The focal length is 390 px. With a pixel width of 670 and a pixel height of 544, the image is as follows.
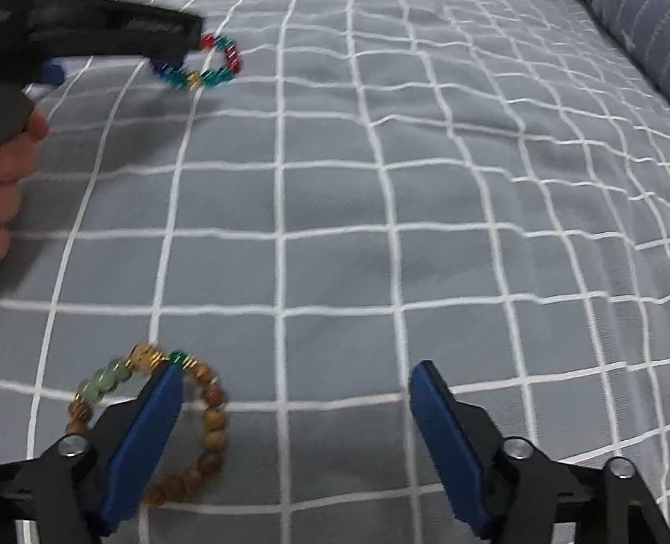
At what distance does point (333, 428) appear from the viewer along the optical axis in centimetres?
13.1

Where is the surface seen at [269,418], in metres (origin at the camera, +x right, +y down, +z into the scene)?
(-0.022, 0.052, 0.129)

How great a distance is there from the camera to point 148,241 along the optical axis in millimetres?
155

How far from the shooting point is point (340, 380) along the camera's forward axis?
0.14 m

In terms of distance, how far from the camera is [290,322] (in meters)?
0.15

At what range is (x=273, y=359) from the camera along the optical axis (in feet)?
0.46

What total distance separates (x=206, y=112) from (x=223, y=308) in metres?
0.12

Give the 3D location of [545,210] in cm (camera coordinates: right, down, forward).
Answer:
(11.4, -3.3, 18.8)

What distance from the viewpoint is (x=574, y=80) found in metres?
0.26

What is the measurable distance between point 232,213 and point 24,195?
122 millimetres

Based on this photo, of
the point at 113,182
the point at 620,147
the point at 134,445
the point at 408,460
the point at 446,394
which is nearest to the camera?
the point at 134,445

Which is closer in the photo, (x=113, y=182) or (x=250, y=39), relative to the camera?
(x=113, y=182)

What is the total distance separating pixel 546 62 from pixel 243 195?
29.5 centimetres

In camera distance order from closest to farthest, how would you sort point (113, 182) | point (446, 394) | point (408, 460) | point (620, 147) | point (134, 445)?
point (134, 445)
point (446, 394)
point (408, 460)
point (113, 182)
point (620, 147)

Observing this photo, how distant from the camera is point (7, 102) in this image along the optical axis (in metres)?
0.11

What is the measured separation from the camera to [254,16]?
26.3cm

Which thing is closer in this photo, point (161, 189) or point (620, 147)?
point (161, 189)

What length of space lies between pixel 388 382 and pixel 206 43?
0.812ft

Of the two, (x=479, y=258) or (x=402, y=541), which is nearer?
(x=402, y=541)

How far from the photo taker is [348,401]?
0.14 metres

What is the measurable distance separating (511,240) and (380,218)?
0.07 m

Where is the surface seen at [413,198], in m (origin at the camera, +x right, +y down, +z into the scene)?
(0.037, -0.034, 0.180)

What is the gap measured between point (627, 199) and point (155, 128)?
0.951ft
